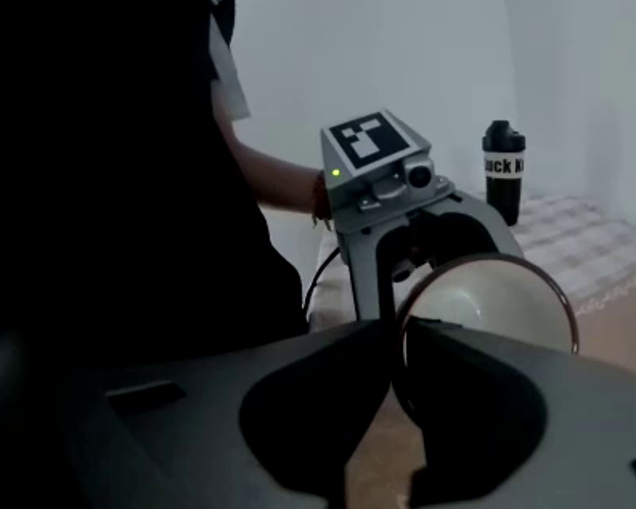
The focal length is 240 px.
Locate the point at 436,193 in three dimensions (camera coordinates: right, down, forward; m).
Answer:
(0.091, -0.046, 0.169)

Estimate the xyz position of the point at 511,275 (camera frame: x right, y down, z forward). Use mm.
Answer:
(92, 15, 95)

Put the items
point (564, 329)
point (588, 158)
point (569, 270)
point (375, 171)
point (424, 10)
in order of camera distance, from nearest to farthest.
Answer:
point (564, 329) < point (375, 171) < point (569, 270) < point (588, 158) < point (424, 10)

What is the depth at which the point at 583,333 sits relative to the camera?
16.0 centimetres

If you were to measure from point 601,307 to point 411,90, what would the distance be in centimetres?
68.3

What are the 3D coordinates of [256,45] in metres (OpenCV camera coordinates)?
(-0.232, -0.597, 0.578)

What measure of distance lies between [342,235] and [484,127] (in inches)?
28.00

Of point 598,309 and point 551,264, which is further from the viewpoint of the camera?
point 551,264

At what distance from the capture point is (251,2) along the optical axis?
51.5 centimetres

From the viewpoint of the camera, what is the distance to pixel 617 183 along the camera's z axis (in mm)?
237

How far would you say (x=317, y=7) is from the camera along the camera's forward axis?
19.29 inches

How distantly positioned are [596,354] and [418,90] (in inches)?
28.35

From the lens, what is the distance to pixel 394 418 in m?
0.21

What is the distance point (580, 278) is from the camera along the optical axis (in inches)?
8.34

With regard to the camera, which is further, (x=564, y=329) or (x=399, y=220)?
(x=399, y=220)

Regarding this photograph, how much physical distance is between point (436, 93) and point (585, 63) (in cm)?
41.9

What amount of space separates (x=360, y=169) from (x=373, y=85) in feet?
1.93

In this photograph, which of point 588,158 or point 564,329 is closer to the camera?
point 564,329

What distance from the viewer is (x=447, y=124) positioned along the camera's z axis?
22.56 inches

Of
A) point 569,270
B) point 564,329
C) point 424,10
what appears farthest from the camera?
point 424,10

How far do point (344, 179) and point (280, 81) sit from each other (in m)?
0.65

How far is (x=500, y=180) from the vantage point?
355mm

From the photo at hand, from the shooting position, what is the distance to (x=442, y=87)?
52.5 centimetres
